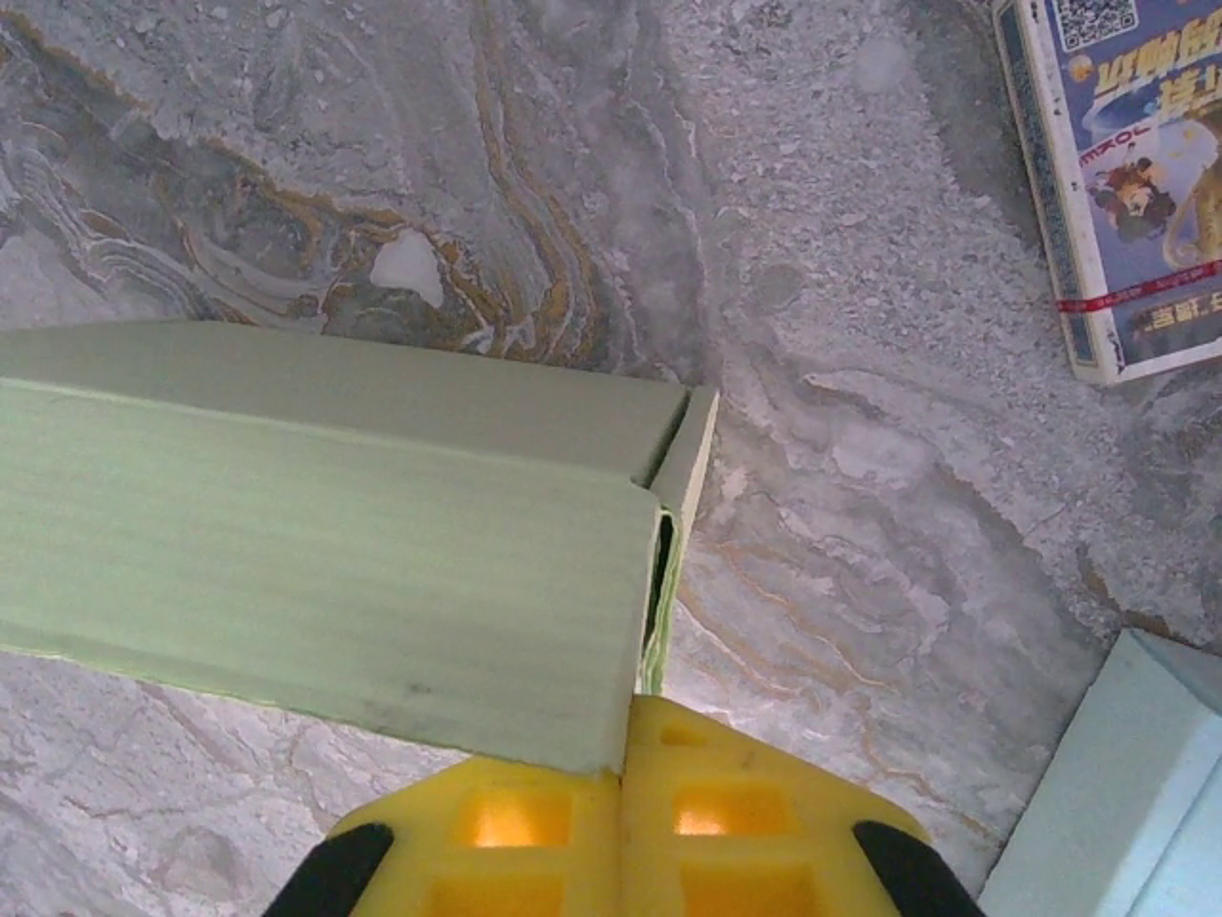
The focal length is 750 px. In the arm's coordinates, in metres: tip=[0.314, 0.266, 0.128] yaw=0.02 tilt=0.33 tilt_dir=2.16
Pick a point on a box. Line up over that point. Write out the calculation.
Box: pixel (1114, 81)
Going straight down, the gripper lands at: (693, 523)
Error right in the picture ≈ 0.087 m
Error up in the picture ≈ 0.099 m
Picture right, in the arm's axes = (cos(yaw), sin(yaw)) = (cos(0.02), sin(0.02)) = (1.000, 0.020)
Picture up, in the arm's axes = (-sin(yaw), cos(yaw)) = (-0.020, 1.000)
Move = error right · picture right + error up · picture up = 0.087 · (1.000, 0.020) + 0.099 · (-0.020, 1.000) = (0.085, 0.101) m
Goal = tip + move = (0.314, 0.266) + (0.085, 0.101) = (0.399, 0.367) m
Length of the move = √(0.085² + 0.101²) = 0.132 m
Lined up before moving (within 0.02 m)? 0.132 ≥ 0.02, so no
